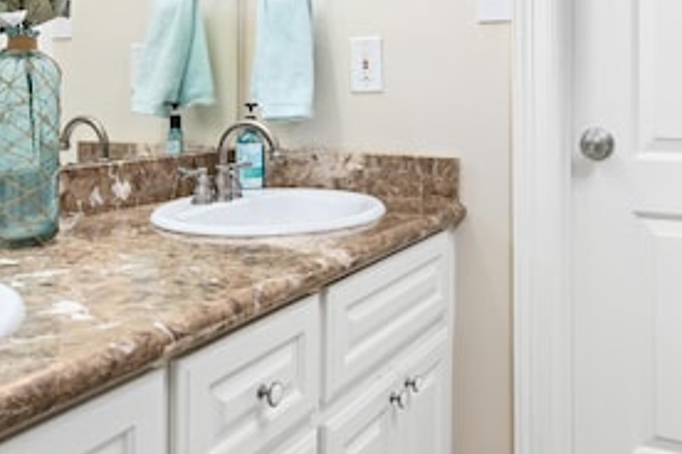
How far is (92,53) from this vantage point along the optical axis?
1.56m

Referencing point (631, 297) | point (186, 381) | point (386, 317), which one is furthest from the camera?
point (631, 297)

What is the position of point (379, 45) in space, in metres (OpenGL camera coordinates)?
(0.08, 0.40, -1.69)

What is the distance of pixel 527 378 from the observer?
5.37ft

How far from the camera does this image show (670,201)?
5.14ft

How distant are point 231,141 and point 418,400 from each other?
0.68 metres

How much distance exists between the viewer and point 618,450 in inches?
66.3

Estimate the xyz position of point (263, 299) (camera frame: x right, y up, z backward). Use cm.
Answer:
(-9, -8, -99)

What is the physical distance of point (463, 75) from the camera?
5.31ft

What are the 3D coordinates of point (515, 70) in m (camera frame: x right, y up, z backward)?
(0.35, 0.32, -1.55)

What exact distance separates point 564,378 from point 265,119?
0.85 m

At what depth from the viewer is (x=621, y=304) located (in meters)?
1.64

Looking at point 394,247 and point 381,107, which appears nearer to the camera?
point 394,247

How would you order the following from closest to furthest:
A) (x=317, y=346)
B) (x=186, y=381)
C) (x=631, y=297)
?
1. (x=186, y=381)
2. (x=317, y=346)
3. (x=631, y=297)

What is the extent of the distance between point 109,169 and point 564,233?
922 mm

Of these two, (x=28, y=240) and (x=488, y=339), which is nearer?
(x=28, y=240)

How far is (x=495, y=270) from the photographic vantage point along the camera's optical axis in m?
1.66

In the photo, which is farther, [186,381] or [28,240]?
[28,240]

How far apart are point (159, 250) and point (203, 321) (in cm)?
36

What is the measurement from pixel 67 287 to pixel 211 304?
0.20 m

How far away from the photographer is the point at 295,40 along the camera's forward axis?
172cm

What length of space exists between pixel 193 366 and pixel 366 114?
96 centimetres

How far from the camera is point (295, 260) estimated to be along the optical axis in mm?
1147
